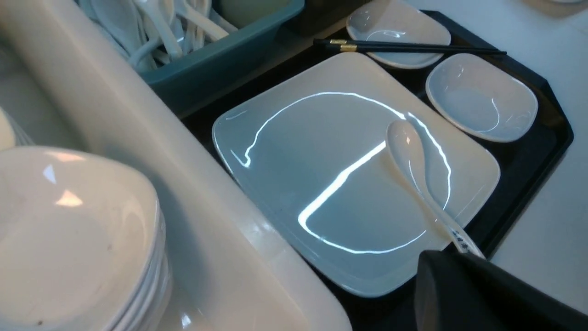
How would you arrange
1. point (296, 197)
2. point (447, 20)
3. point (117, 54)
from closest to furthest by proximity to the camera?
1. point (117, 54)
2. point (296, 197)
3. point (447, 20)

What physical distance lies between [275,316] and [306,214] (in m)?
0.168

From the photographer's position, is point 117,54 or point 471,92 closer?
point 117,54

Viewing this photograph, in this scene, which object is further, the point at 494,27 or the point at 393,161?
the point at 494,27

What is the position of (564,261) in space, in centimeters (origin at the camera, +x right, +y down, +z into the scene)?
(26.2, 8.9, 40.7)

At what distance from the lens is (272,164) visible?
41.2 centimetres

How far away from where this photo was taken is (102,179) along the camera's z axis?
243 millimetres

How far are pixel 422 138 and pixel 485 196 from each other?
3.57 inches

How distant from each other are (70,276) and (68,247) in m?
0.017

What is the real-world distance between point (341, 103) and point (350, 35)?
122mm

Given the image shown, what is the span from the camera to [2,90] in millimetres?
414

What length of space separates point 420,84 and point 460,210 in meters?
0.181

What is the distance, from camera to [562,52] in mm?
616

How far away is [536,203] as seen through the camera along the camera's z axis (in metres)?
0.443

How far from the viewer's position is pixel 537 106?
1.631 feet

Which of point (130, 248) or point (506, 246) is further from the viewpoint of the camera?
point (506, 246)

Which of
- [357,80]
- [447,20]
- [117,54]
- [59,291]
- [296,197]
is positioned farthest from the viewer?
[447,20]

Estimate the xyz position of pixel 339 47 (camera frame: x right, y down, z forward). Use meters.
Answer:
(0.054, -0.152, 0.513)

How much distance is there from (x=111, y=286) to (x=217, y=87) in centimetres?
26.5

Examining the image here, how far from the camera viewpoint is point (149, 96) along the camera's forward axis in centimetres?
26.2

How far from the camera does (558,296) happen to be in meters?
0.383

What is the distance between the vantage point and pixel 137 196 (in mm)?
241

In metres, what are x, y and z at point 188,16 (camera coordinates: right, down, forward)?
(-0.119, -0.171, 0.462)
